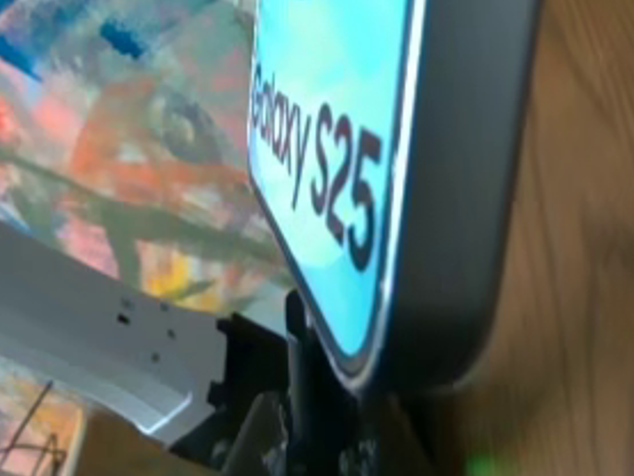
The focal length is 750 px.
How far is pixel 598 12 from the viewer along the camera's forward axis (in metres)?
0.506

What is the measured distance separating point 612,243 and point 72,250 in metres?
1.025

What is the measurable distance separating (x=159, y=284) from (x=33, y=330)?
0.945 meters

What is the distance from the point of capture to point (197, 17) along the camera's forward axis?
0.908 m

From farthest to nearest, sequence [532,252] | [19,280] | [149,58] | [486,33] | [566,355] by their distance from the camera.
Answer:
[149,58]
[532,252]
[566,355]
[19,280]
[486,33]

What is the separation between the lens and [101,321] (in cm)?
41.1

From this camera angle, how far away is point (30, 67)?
0.973m

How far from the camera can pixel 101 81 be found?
98.8 centimetres

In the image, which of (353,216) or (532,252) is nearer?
(353,216)

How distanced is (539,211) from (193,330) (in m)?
0.235

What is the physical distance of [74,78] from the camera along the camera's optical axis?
0.985 m

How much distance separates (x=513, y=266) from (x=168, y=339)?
22.9 cm

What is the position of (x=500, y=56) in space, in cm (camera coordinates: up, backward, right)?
(0.9, -3.8, 0.9)

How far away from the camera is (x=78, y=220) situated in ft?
3.951

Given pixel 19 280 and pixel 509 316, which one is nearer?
pixel 19 280

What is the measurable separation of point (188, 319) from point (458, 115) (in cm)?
42.1

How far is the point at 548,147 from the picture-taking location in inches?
19.96

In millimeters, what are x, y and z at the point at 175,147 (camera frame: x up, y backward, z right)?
(134, -1079, -208)

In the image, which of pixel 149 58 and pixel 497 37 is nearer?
pixel 497 37

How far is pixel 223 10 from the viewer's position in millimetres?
899

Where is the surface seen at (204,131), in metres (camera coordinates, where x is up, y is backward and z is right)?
(0.154, -1.054, -0.161)

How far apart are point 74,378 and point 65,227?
2.830ft

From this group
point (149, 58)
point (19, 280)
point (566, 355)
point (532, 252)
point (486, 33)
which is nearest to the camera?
point (486, 33)
